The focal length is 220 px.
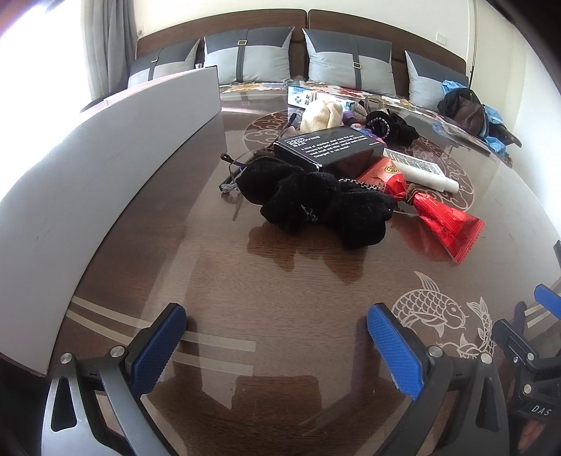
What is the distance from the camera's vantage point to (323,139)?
0.601 ft

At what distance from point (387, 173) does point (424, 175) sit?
72 mm

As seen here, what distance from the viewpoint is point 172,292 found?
12.4 centimetres

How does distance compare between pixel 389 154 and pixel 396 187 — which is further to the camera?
pixel 389 154

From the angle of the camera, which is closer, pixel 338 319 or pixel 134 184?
pixel 338 319

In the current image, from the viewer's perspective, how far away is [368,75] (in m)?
0.89

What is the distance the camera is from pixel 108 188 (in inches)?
5.79

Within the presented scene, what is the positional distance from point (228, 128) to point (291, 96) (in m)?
0.17

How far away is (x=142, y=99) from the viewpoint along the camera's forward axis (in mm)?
157

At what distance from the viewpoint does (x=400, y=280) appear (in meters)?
0.13

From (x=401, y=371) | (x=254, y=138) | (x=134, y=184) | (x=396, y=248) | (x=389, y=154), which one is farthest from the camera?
(x=254, y=138)

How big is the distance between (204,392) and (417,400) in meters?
0.10

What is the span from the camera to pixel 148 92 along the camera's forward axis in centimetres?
16.0

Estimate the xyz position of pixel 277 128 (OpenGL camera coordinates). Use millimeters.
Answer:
(3, 168, -285)

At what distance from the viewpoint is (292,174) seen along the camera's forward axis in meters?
0.12

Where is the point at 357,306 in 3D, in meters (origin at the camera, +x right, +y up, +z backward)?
(0.049, -0.037, -0.117)

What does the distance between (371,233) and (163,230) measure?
15.3 cm
